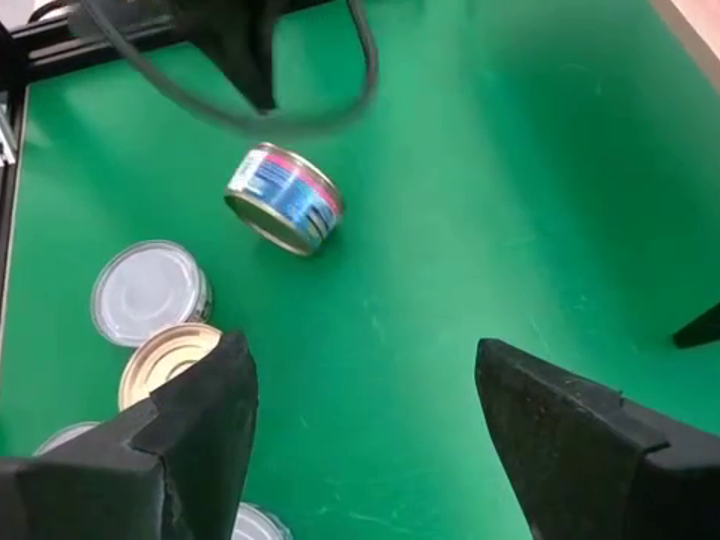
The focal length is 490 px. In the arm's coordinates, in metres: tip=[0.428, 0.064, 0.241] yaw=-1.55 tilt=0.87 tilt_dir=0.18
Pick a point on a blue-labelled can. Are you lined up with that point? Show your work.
Blue-labelled can: at (284, 197)
Where the gripper would land if it went straight down: (407, 471)
Offset right in the picture ≈ -0.069 m
Offset up in the picture ≈ 0.165 m
Picture right, in the arm's axes = (cos(yaw), sin(yaw)) = (cos(-1.55), sin(-1.55)) = (0.021, -1.000)
Picture up, in the arm's axes = (-sin(yaw), cos(yaw)) = (1.000, 0.021)
Move = offset right × picture right + offset up × picture up = -0.069 × (0.021, -1.000) + 0.165 × (1.000, 0.021) = (0.164, 0.072) m
Goal = tip + move = (0.428, 0.064) + (0.164, 0.072) = (0.592, 0.136) m
Distance to move = √(0.164² + 0.072²) = 0.179 m
Lined up (within 0.02 m)? 0.179 ≥ 0.02, so no
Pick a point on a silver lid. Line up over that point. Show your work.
Silver lid: at (147, 287)
Where the gripper would land if it went straight down: (407, 471)
Offset right in the picture ≈ -0.184 m
Offset up in the picture ≈ 0.127 m
Picture right, in the arm's axes = (cos(yaw), sin(yaw)) = (cos(-1.55), sin(-1.55)) = (0.021, -1.000)
Picture up, in the arm's axes = (-sin(yaw), cos(yaw)) = (1.000, 0.021)
Move = offset right × picture right + offset up × picture up = -0.184 × (0.021, -1.000) + 0.127 × (1.000, 0.021) = (0.123, 0.187) m
Goal = tip + move = (0.428, 0.064) + (0.123, 0.187) = (0.551, 0.251) m
Distance to move = √(0.123² + 0.187²) = 0.224 m
Already lined up (within 0.02 m)? 0.224 ≥ 0.02, so no
